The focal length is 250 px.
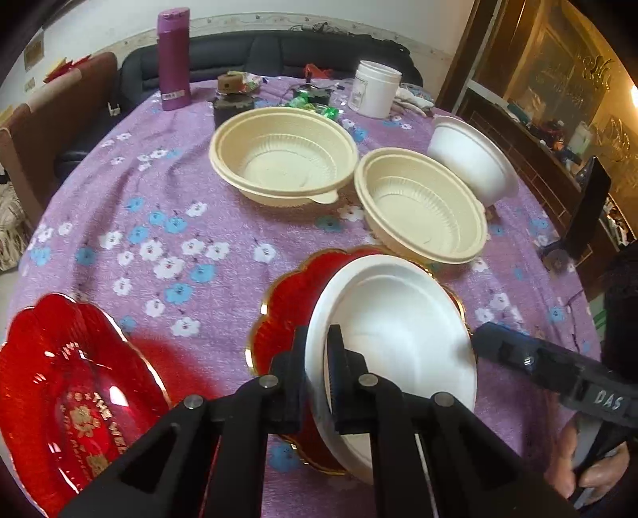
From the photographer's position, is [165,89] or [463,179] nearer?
[463,179]

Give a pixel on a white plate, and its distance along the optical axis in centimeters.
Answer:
(398,334), 16.2 centimeters

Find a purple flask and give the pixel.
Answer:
(173,59)

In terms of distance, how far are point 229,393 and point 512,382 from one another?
0.256 meters

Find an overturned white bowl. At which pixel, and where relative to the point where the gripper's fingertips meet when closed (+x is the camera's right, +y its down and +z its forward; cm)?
(470,159), offset (17.3, -15.8, 8.8)

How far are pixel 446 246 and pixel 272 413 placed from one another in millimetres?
241

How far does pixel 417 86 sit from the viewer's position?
0.959 m

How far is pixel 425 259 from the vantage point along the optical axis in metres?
0.184

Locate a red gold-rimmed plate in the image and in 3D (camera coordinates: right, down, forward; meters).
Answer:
[291, 303], at (-0.017, 0.022, 0.156)

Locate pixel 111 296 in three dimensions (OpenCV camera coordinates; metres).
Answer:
(-0.174, 0.023, 0.152)

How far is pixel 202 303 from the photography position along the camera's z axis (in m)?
0.169

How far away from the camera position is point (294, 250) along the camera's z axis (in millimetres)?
209

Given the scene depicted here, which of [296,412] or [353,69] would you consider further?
[353,69]

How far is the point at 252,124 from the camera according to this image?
9.31 inches

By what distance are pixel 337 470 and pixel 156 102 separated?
651 mm

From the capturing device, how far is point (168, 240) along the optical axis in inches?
7.56

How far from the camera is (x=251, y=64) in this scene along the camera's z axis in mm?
933

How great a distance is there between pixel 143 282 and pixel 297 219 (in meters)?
0.151

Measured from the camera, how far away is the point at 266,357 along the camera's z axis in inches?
5.31

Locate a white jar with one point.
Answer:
[374, 87]

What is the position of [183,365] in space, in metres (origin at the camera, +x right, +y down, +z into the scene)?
(-0.093, 0.067, 0.141)

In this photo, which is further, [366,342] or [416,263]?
[416,263]

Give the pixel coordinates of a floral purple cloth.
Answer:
[179,239]
